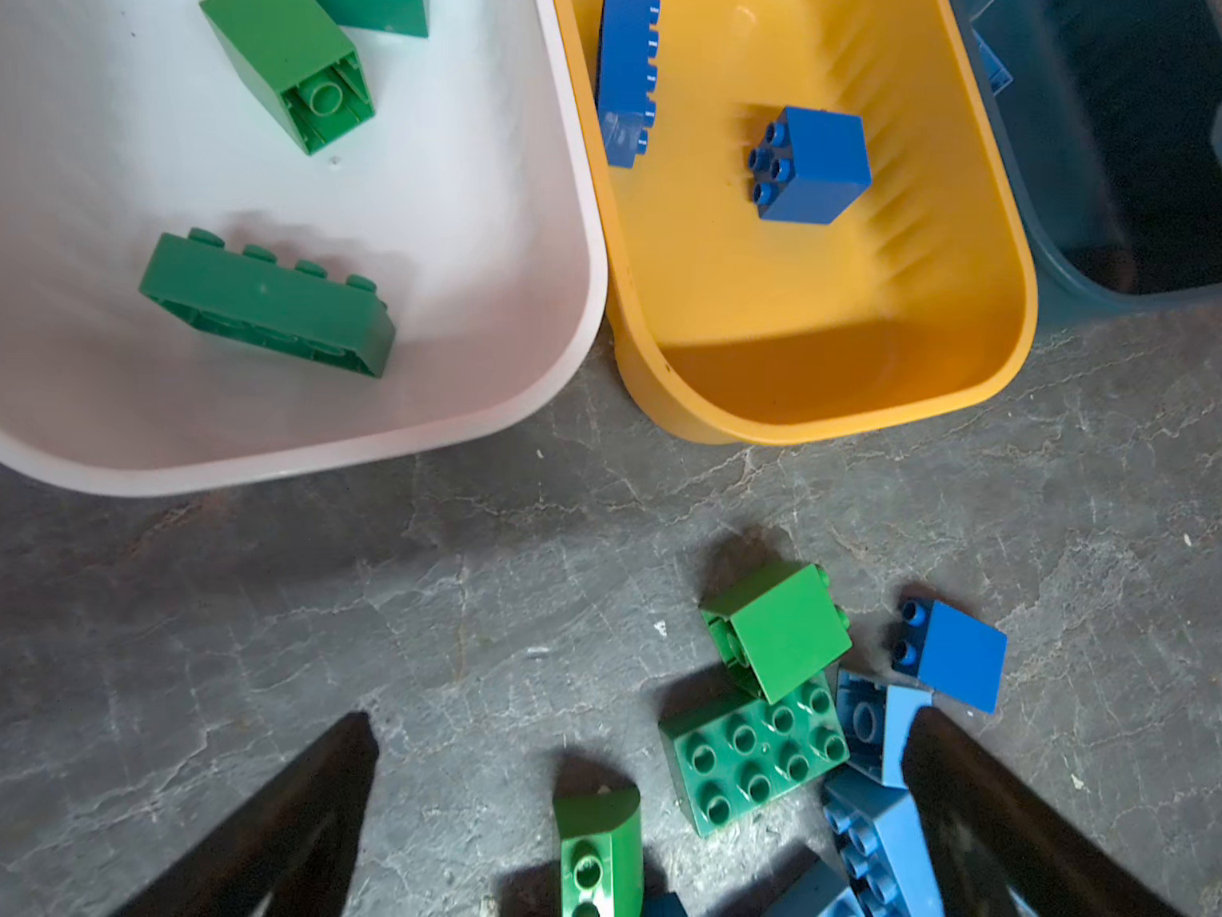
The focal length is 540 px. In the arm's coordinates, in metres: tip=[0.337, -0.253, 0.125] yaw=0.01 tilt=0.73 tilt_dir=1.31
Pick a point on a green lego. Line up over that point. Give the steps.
Green lego: at (290, 51)
Spot straight below the gripper: (563, 652)
Offset right in the image ≈ -0.102 m
Offset up in the image ≈ 0.189 m
Image right, in the arm's axes = (cos(yaw), sin(yaw)) = (cos(0.01), sin(0.01)) = (1.000, 0.010)
Image up, in the arm's axes = (-sin(yaw), cos(yaw)) = (-0.010, 1.000)
Move = offset right · image right + offset up · image up = -0.102 · (1.000, 0.010) + 0.189 · (-0.010, 1.000) = (-0.104, 0.188) m
New position = tip + move = (0.337, -0.253) + (-0.104, 0.188) = (0.233, -0.065) m
Distance to move = √((-0.104)² + 0.188²) = 0.215 m
Lined up to begin with (within 0.02 m)? 0.215 ≥ 0.02, so no
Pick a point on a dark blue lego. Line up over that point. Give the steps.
Dark blue lego: at (808, 165)
Spot straight below the gripper: (563, 652)
Offset right in the image ≈ 0.093 m
Offset up in the image ≈ 0.183 m
Image right, in the arm's axes = (cos(yaw), sin(yaw)) = (cos(0.01), sin(0.01)) = (1.000, 0.010)
Image up, in the arm's axes = (-sin(yaw), cos(yaw)) = (-0.010, 1.000)
Move = offset right · image right + offset up · image up = 0.093 · (1.000, 0.010) + 0.183 · (-0.010, 1.000) = (0.091, 0.184) m
New position = tip + move = (0.337, -0.253) + (0.091, 0.184) = (0.428, -0.069) m
Distance to move = √(0.091² + 0.184²) = 0.205 m
Lined up to begin with (within 0.02 m)? 0.205 ≥ 0.02, so no
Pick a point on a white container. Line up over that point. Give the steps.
White container: at (82, 131)
Spot straight below the gripper: (563, 652)
Offset right in the image ≈ -0.168 m
Offset up in the image ≈ 0.163 m
Image right, in the arm's axes = (cos(yaw), sin(yaw)) = (cos(0.01), sin(0.01)) = (1.000, 0.010)
Image up, in the arm's axes = (-sin(yaw), cos(yaw)) = (-0.010, 1.000)
Move = offset right · image right + offset up · image up = -0.168 · (1.000, 0.010) + 0.163 · (-0.010, 1.000) = (-0.170, 0.161) m
New position = tip + move = (0.337, -0.253) + (-0.170, 0.161) = (0.167, -0.092) m
Distance to move = √((-0.170)² + 0.161²) = 0.234 m
Lined up to begin with (within 0.02 m)? 0.234 ≥ 0.02, so no
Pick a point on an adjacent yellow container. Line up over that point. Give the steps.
Adjacent yellow container: at (786, 331)
Spot straight below the gripper: (563, 652)
Offset right in the image ≈ 0.097 m
Offset up in the image ≈ 0.127 m
Image right, in the arm's axes = (cos(yaw), sin(yaw)) = (cos(0.01), sin(0.01)) = (1.000, 0.010)
Image up, in the arm's axes = (-sin(yaw), cos(yaw)) = (-0.010, 1.000)
Move = offset right · image right + offset up · image up = 0.097 · (1.000, 0.010) + 0.127 · (-0.010, 1.000) = (0.096, 0.128) m
New position = tip + move = (0.337, -0.253) + (0.096, 0.128) = (0.433, -0.125) m
Distance to move = √(0.096² + 0.128²) = 0.160 m
Lined up to begin with (within 0.02 m)? 0.160 ≥ 0.02, so no
